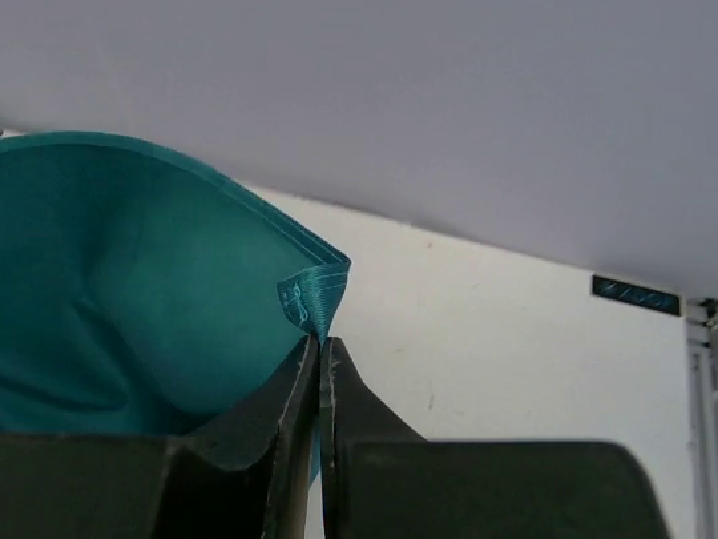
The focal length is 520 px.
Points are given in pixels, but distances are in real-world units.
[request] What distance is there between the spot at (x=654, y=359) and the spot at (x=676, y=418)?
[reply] 0.068 m
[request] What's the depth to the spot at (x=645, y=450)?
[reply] 0.537 m
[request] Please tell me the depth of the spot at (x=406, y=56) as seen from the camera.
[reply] 0.508 m
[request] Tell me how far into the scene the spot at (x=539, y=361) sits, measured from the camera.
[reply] 0.589 m
